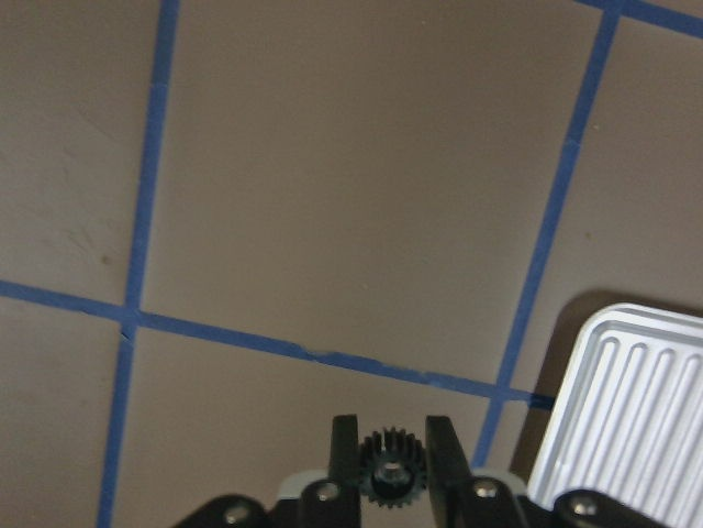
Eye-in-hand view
The distance from the surface at (x=323, y=43) to the surface at (x=348, y=317) is 160 mm.
The distance from the camera to the surface at (x=655, y=293) is 320 mm.
The range from the camera to the surface at (x=348, y=317) is 317 mm.
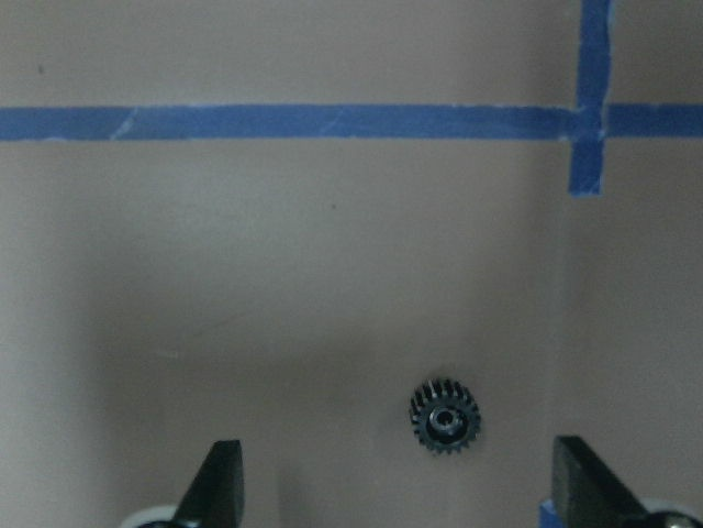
The distance from the surface at (x=274, y=72) to the surface at (x=237, y=296) is 70 mm.
The distance from the camera to the surface at (x=237, y=296) is 162 mm.
The range from the camera to the surface at (x=389, y=285) is 162 mm.
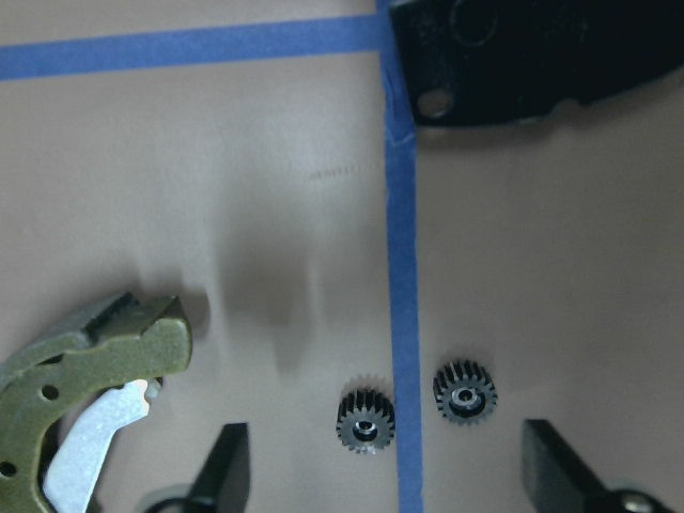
The distance from the surface at (x=320, y=422) to the surface at (x=104, y=463) is 97 mm.
The distance from the camera to the surface at (x=270, y=16) is 156 mm.
The range from the camera to the surface at (x=104, y=463) is 213 mm.
